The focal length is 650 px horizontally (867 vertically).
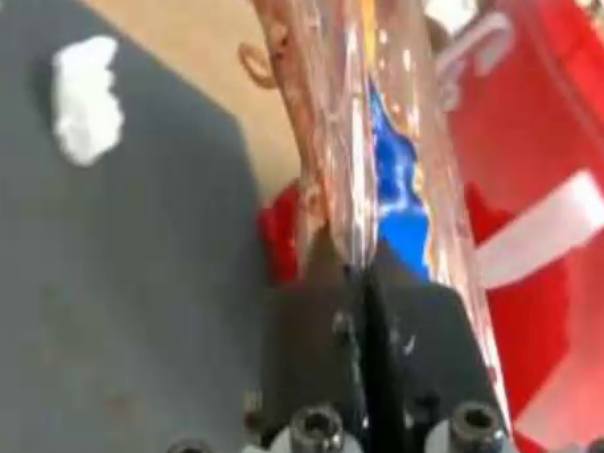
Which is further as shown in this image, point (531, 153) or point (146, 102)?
point (146, 102)

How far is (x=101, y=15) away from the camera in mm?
543

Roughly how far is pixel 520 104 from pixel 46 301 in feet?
0.859

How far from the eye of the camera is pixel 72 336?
0.347 metres

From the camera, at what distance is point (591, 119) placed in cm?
30.5

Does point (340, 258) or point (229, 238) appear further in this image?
point (229, 238)

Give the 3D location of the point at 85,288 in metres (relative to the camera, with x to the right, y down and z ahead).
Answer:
(-0.127, 0.027, 0.374)

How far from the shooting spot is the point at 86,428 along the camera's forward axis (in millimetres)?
324

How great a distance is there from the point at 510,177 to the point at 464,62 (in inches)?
2.58

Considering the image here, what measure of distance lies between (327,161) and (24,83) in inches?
13.40

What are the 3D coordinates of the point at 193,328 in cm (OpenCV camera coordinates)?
(-7.3, 5.2, 43.3)

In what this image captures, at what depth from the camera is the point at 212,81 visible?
2.139 ft

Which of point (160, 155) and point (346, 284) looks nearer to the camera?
point (346, 284)

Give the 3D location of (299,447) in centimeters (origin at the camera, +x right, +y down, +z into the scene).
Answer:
(0.0, 2.4, 9.1)

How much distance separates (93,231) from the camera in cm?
40.2

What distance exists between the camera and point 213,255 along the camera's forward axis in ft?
1.638

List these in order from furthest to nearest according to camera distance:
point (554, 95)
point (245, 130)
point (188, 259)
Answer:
point (245, 130) > point (188, 259) > point (554, 95)

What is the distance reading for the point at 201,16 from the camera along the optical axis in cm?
70.7

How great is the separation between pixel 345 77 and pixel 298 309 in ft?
0.140

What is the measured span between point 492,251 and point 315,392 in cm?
25.2

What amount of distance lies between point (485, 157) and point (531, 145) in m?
0.027

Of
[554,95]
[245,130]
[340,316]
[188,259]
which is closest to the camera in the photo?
[340,316]

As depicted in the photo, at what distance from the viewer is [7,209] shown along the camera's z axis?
1.164 ft
